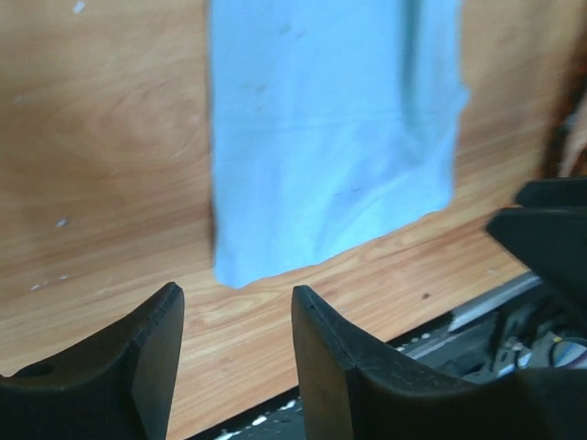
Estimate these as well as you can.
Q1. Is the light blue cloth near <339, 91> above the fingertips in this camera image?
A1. Yes.

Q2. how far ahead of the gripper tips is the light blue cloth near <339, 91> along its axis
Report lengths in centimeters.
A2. Estimated 7.6 cm.

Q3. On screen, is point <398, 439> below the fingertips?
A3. Yes.

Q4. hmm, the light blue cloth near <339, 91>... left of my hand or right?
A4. I'd say right.

